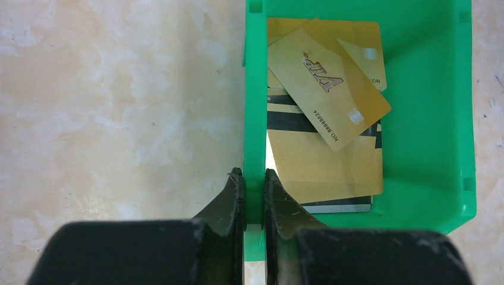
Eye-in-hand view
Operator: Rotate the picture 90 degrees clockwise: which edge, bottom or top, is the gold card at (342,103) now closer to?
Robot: bottom
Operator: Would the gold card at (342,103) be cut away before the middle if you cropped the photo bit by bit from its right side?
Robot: yes
